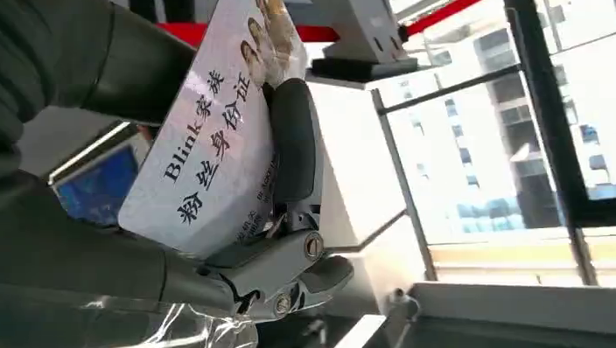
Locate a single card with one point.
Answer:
[214,146]

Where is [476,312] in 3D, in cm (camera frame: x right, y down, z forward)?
(146.5, 121.3, 339.4)

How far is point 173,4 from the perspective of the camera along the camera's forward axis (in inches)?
64.58

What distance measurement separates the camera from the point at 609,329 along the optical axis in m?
2.784

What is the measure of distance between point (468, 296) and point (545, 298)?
1.936 ft

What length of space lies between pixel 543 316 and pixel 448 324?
785mm

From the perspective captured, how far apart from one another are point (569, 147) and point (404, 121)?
1.455m

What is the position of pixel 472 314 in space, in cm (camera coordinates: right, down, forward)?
(143.8, 123.8, 341.9)

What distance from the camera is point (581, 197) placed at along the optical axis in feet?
10.097

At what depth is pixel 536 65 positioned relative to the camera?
9.950 ft

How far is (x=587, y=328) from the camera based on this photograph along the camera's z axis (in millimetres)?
2876

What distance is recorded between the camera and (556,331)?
298.9cm

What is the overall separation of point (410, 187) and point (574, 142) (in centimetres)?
150.8

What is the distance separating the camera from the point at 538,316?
3.079m

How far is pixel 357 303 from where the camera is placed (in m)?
3.364
